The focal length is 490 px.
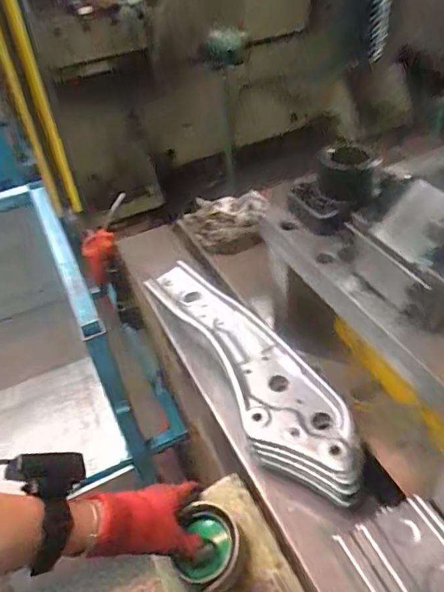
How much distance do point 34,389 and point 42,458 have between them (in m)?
0.870

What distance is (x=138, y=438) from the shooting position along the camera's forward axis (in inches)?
43.39

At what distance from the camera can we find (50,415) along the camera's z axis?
1.258m

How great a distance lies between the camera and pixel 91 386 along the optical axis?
4.153 ft

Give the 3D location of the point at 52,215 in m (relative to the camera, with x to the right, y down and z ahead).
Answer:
(-0.431, -0.205, 1.254)

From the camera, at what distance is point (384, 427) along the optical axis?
606 millimetres

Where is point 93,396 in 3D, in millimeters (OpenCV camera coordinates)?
(-323, 253, 1250)

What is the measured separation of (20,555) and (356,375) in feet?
1.425

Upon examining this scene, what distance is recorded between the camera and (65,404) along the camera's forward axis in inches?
49.73

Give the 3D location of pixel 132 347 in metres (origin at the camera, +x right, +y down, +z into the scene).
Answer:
(-0.227, 0.131, 1.246)

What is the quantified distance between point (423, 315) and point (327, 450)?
19.2cm

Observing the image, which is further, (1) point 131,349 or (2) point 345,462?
(1) point 131,349

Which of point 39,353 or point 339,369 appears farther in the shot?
point 39,353

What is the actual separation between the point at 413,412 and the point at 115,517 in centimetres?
35.8

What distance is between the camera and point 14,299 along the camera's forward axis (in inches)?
55.80

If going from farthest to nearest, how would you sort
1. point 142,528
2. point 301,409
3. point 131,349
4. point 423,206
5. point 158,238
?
point 131,349 → point 158,238 → point 301,409 → point 142,528 → point 423,206

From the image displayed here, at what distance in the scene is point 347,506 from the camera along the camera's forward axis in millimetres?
551

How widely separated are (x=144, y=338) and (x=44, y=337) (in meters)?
0.370

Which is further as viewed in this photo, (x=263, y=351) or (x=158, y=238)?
(x=158, y=238)

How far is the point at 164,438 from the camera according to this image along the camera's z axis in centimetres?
112.5

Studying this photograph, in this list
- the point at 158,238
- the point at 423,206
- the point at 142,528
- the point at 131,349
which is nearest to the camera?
the point at 423,206

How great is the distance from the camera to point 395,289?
1.553 ft

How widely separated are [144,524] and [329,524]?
205mm
